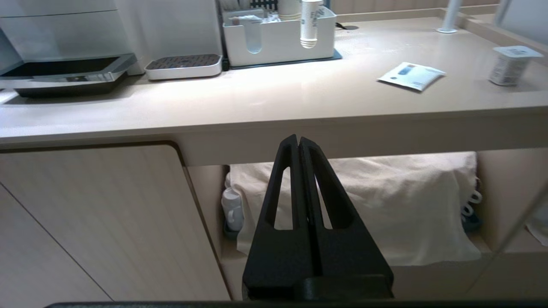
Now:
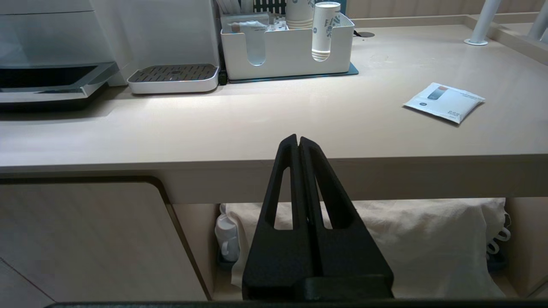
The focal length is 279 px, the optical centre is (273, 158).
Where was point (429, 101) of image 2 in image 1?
[399, 76]
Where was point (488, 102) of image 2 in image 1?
[449, 75]
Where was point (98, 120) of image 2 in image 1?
[122, 100]
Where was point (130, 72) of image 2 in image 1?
[146, 63]
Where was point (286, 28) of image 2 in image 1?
[278, 20]
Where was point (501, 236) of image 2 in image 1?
[473, 199]
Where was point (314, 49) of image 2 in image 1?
[302, 38]
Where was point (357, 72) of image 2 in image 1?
[341, 57]
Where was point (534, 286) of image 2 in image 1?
[502, 239]
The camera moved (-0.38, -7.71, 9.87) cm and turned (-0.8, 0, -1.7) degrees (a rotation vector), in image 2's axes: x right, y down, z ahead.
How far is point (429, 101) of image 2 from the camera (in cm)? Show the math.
Match in image 1: (399, 76)
Lens distortion: small
Without the rotation = (399, 76) rotated by (0.8, 0, 1.7) degrees = (402, 76)
Disparity in x = 402 - 429 = -27 px
Pixels from centre = 402 - 273 = 129 px
Depth = (focal length · move right - pixels from centre · move ahead) / disparity = (279 · (-0.38) - 129 · 9.87) / (-27) = (-106.02 - 1273.23) / (-27) = -1379.25 / (-27) = 51.1 cm
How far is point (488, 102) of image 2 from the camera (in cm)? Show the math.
Match in image 1: (449, 75)
Lens distortion: small
Without the rotation = (449, 75) rotated by (0.8, 0, 1.7) degrees = (452, 76)
Disparity in x = 452 - 488 = -36 px
Pixels from centre = 452 - 273 = 179 px
Depth = (focal length · move right - pixels from centre · move ahead) / disparity = (279 · (-0.38) - 179 · 9.87) / (-36) = (-106.02 - 1766.73) / (-36) = -1872.75 / (-36) = 52.0 cm
